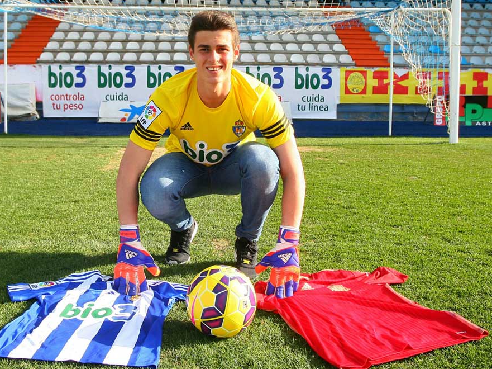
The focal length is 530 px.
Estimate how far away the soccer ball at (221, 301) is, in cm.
223.0
